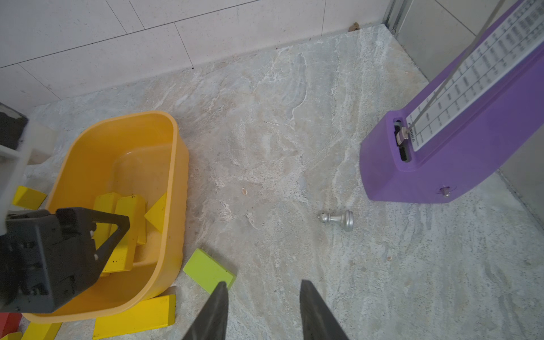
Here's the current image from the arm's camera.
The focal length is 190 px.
Of the two sideways gaps around the purple metronome, is the gap to the left border the larger one? Answer: Yes.
Which object has less sideways clearance from the picture's left border, the lime-green block seen at (x=208, y=270) or the purple metronome? Answer: The lime-green block.
To stop the silver chess pawn from being pushed sideways into the lime-green block seen at (x=208, y=270), which side of the silver chess pawn should a stopper go on, right or left, as the camera sees it? Answer: Left.
If the picture were flipped upside down, would the lime-green block seen at (x=208, y=270) be below the purple metronome? Answer: No.
Which is safer from a crop that removes the bottom part of the photo, the purple metronome or the silver chess pawn? Answer: The purple metronome.
